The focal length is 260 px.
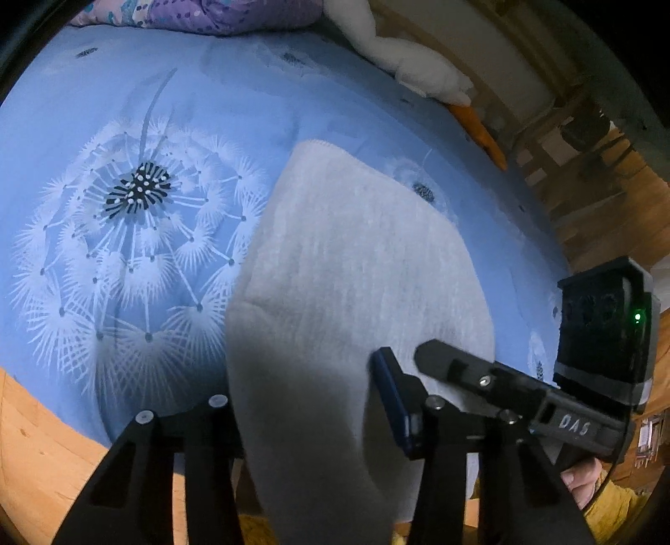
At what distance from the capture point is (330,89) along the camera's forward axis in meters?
0.30

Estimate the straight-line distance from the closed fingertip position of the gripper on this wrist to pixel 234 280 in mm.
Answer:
61

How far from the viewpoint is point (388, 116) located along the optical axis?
1.188ft

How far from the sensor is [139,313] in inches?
3.78

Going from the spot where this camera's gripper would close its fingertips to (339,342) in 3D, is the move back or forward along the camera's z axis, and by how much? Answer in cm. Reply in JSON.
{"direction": "back", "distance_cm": 2.8}

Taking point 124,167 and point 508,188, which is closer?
point 124,167

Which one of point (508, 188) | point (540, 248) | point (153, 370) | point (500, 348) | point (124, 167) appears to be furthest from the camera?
point (508, 188)

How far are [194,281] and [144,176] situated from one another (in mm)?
82

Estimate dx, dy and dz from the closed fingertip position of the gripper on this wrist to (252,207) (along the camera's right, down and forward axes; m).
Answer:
(-0.047, -0.086, 0.027)

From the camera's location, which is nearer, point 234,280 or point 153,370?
point 153,370

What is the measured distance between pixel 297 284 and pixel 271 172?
0.12 m

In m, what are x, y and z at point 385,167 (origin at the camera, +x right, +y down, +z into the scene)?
(0.072, -0.140, 0.273)

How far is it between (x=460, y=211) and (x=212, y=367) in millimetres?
378

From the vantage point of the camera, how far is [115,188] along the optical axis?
0.11 meters

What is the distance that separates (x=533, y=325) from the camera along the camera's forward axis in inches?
14.14

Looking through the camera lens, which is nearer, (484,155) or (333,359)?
(333,359)

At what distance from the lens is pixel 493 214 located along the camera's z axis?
44.0 centimetres

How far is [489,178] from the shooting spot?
1.917 ft

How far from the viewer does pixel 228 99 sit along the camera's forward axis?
193 millimetres

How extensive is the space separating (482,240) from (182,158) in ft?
1.31

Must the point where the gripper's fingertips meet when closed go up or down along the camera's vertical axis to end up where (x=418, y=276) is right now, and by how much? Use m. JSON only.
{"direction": "up", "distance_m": 0.040}

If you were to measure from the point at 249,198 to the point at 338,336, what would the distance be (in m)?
0.11

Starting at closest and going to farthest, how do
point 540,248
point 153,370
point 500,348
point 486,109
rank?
point 153,370 → point 500,348 → point 540,248 → point 486,109

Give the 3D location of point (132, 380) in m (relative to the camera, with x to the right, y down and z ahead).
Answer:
(-0.084, 0.041, 0.083)

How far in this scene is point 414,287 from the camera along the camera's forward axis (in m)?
0.13

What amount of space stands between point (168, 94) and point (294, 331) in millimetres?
251

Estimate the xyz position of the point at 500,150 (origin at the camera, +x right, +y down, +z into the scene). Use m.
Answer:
(0.741, -0.570, 0.779)
